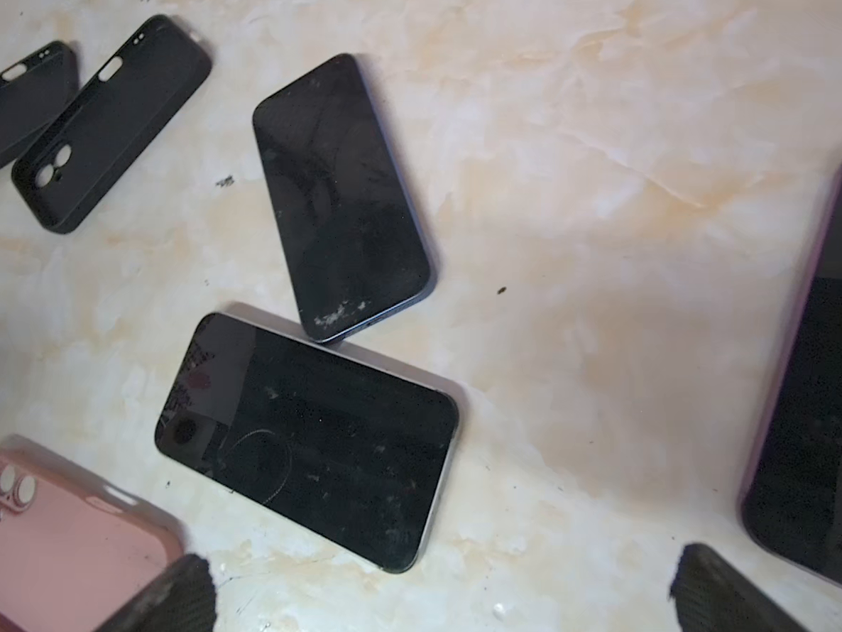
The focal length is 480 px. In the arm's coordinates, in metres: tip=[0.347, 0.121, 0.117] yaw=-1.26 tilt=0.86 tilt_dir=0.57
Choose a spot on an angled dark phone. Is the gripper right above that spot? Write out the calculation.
Angled dark phone: pixel (355, 251)
Where the gripper would land: (510, 533)
Gap right in the picture ≈ -0.068 m
Gap up in the picture ≈ 0.118 m
Picture right, in the arm's axes = (cos(yaw), sin(yaw)) = (cos(-1.26), sin(-1.26)) = (0.306, -0.952)
Picture up, in the arm's axes = (-sin(yaw), cos(yaw)) = (0.952, 0.306)
Move = gap right × picture right + gap up × picture up = -0.068 × (0.306, -0.952) + 0.118 × (0.952, 0.306) = (0.092, 0.101) m
Goal = tip + move = (0.347, 0.121) + (0.092, 0.101) = (0.439, 0.222) m
Distance to move = √(0.092² + 0.101²) = 0.137 m
Lined up (within 0.02 m)? 0.137 ≥ 0.02, so no
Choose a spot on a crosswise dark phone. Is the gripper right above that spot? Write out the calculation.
Crosswise dark phone: pixel (298, 425)
Where the gripper would land: (510, 533)
Gap right in the picture ≈ -0.094 m
Gap up in the picture ≈ 0.041 m
Picture right, in the arm's axes = (cos(yaw), sin(yaw)) = (cos(-1.26), sin(-1.26)) = (0.306, -0.952)
Picture up, in the arm's axes = (-sin(yaw), cos(yaw)) = (0.952, 0.306)
Move = gap right × picture right + gap up × picture up = -0.094 × (0.306, -0.952) + 0.041 × (0.952, 0.306) = (0.010, 0.102) m
Goal = tip + move = (0.347, 0.121) + (0.010, 0.102) = (0.357, 0.223) m
Distance to move = √(0.010² + 0.102²) = 0.102 m
Lined up (within 0.02 m)? 0.102 ≥ 0.02, so no
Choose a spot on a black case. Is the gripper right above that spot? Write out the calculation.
Black case: pixel (123, 109)
Where the gripper would land: (510, 533)
Gap right in the picture ≈ -0.247 m
Gap up in the picture ≈ 0.243 m
Picture right, in the arm's axes = (cos(yaw), sin(yaw)) = (cos(-1.26), sin(-1.26)) = (0.306, -0.952)
Picture up, in the arm's axes = (-sin(yaw), cos(yaw)) = (0.952, 0.306)
Move = gap right × picture right + gap up × picture up = -0.247 × (0.306, -0.952) + 0.243 × (0.952, 0.306) = (0.156, 0.310) m
Goal = tip + move = (0.347, 0.121) + (0.156, 0.310) = (0.503, 0.431) m
Distance to move = √(0.156² + 0.310²) = 0.347 m
Lined up (within 0.02 m)? 0.347 ≥ 0.02, so no
